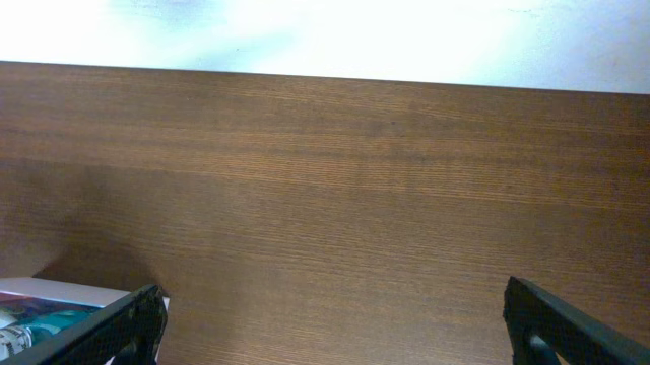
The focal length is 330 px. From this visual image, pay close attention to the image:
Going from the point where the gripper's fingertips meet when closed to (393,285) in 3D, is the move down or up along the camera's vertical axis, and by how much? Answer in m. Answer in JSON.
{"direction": "down", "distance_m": 0.082}

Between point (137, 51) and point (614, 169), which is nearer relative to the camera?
point (614, 169)

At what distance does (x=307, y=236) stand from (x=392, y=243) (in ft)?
0.33

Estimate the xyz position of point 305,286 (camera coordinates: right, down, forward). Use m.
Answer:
(-0.019, 0.121, 0.379)

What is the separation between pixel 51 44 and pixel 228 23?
278mm

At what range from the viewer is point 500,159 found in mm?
396

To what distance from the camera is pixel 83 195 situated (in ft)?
1.42

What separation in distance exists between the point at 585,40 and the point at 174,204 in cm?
49.1

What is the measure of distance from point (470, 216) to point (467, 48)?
189mm

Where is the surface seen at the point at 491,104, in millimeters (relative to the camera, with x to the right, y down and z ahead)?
(213, -97, 413)

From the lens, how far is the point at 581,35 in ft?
1.06

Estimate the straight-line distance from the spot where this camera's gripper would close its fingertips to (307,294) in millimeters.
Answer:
298

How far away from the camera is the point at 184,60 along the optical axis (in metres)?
0.45

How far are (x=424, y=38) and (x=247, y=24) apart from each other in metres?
0.19

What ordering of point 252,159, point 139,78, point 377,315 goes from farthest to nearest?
point 139,78
point 252,159
point 377,315

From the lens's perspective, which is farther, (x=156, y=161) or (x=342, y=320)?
(x=156, y=161)

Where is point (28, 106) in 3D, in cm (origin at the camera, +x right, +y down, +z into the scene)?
(-42.7, -10.9, 47.5)

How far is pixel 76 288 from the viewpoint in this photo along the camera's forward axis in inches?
15.20

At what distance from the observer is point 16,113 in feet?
1.56

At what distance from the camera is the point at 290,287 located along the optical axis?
38.1cm

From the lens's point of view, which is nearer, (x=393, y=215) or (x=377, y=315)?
(x=377, y=315)

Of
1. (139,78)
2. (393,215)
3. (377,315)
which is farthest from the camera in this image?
(139,78)

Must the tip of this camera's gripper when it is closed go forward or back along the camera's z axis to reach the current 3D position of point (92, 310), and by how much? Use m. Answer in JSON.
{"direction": "forward", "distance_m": 0.210}

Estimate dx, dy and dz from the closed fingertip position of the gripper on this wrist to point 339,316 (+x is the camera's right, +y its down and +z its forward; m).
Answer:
(0.020, 0.117, 0.274)

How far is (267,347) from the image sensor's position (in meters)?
0.37

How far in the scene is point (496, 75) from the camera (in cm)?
40.0

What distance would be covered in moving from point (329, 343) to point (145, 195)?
11.53 inches
